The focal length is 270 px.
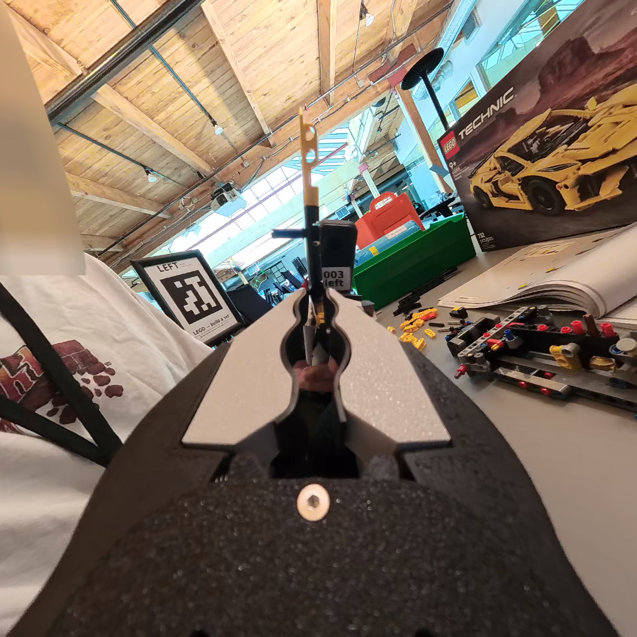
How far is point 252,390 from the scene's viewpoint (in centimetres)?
7.7

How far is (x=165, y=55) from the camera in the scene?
2743mm

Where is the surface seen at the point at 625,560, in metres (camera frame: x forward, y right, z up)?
(0.108, 0.124, -0.098)

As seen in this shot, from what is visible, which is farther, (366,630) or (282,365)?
(282,365)

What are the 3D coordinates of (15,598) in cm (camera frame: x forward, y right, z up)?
(14.9, -17.0, -15.6)

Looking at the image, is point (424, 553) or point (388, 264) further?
point (388, 264)

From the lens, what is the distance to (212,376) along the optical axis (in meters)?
0.082

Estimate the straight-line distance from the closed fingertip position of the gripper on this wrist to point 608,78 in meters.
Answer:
0.446

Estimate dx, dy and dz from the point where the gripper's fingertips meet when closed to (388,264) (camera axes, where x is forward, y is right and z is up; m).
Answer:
(0.463, 0.162, 0.108)

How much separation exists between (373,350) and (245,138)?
5792 mm

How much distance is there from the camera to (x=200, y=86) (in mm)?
3315

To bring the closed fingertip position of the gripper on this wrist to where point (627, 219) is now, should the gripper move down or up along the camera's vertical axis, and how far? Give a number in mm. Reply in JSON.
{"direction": "up", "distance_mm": 115}

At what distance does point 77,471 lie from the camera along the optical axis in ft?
0.663

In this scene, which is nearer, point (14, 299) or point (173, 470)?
point (173, 470)

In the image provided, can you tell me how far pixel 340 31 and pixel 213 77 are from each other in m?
1.897

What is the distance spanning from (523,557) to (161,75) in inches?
169.44

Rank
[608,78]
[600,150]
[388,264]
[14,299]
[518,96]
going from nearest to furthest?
[14,299]
[608,78]
[600,150]
[518,96]
[388,264]

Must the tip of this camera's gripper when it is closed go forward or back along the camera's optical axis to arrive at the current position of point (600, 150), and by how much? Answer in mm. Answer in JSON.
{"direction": "forward", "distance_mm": 189}

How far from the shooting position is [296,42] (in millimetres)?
3486

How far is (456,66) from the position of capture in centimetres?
492.2

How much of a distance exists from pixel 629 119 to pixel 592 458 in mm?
401

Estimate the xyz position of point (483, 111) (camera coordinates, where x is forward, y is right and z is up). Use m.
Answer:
(0.446, 0.276, 0.345)

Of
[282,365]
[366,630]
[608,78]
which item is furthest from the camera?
[608,78]

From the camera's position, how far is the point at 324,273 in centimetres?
32.0

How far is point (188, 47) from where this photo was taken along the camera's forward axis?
279.6cm

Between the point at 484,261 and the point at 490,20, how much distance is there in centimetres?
594.2

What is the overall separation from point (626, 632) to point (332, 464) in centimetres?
16.2
